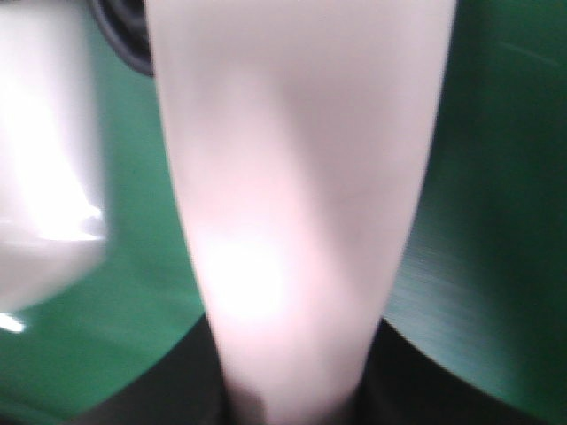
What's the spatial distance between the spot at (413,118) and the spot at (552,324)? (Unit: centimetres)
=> Somewhere around 12.1 cm.
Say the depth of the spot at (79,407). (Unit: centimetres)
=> About 25.2 cm.
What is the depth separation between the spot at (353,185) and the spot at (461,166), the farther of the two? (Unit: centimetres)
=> Something like 5.8 cm.
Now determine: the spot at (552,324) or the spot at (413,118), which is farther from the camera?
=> I think the spot at (552,324).
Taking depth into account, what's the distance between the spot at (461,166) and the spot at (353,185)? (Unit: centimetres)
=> That's roughly 7.1 cm.
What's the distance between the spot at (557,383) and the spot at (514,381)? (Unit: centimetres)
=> Just about 1.6 cm.
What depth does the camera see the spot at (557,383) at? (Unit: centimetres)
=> Looks like 16.4 cm.
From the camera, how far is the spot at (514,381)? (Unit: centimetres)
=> That's 16.5 cm.
